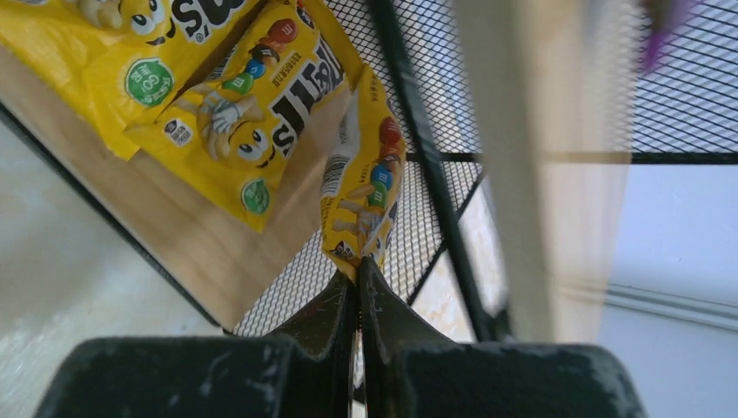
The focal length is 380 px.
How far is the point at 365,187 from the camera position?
14.1 centimetres

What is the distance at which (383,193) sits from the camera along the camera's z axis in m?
0.14

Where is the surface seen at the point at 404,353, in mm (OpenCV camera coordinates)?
(3, 13, 33)

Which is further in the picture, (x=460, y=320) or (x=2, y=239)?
(x=460, y=320)

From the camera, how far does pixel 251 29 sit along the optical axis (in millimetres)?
156

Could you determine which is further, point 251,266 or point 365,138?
point 251,266

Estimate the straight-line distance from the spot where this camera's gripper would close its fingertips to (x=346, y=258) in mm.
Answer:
21

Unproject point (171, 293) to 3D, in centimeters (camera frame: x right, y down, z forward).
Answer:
(-9.5, 3.9, 17.9)

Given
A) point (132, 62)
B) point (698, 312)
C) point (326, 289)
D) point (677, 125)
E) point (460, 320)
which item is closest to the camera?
point (326, 289)

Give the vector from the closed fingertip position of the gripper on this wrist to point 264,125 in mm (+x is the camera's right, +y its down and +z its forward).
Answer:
(-39, -55, 3)

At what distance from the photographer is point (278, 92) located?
156 mm

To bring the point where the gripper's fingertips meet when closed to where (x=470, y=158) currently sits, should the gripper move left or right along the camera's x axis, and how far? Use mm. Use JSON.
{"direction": "right", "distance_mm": 63}

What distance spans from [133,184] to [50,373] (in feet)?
0.26

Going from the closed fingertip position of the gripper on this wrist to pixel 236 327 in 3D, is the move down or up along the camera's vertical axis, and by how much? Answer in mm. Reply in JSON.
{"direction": "down", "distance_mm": 44}

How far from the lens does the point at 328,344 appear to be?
6.8cm

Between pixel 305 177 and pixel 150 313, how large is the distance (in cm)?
10.3

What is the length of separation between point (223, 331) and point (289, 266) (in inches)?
2.10

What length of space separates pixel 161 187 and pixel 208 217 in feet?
0.08

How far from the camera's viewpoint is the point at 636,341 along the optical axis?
1.841 ft

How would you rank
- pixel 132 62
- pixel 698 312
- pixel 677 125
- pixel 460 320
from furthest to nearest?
pixel 698 312
pixel 460 320
pixel 677 125
pixel 132 62

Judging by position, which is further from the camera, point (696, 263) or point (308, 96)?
point (696, 263)

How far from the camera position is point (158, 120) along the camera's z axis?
133mm

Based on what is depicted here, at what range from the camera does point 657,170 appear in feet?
1.27

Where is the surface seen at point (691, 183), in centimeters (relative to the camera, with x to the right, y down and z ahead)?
(33.3, -2.9, 38.4)

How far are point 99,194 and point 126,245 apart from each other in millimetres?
30

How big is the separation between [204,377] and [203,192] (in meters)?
0.12

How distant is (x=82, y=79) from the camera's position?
124 mm
